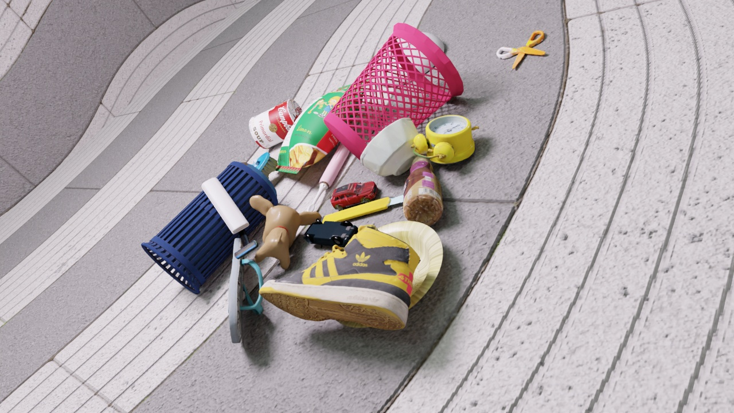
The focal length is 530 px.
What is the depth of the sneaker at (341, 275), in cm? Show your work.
Opposite edges: (261, 287), (410, 305)
Physical span parallel to the image plane ≈ 19.9 cm
Span in pixels = √((410 - 261)² + (305 - 287)²) = 150 px
Depth = focal length × physical span / span in pixels = 530 × 19.9 / 150 = 70.3 cm
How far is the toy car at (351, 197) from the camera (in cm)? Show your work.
Opposite edges: (330, 201), (377, 187)
Physical span parallel to the image plane ≈ 8.8 cm
Span in pixels = √((377 - 330)² + (201 - 187)²) = 49 px
Depth = focal length × physical span / span in pixels = 530 × 8.8 / 49 = 95.2 cm
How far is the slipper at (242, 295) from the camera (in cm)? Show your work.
Opposite edges: (240, 237), (238, 343)
Physical span parallel to the image plane ≈ 17.6 cm
Span in pixels = √((240 - 238)² + (343 - 237)²) = 106 px
Depth = focal length × physical span / span in pixels = 530 × 17.6 / 106 = 88.0 cm
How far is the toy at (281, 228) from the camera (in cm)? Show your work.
Opposite edges: (249, 199), (320, 219)
Physical span parallel to the image plane ≈ 13.0 cm
Span in pixels = √((320 - 249)² + (219 - 199)²) = 74 px
Depth = focal length × physical span / span in pixels = 530 × 13.0 / 74 = 93.1 cm
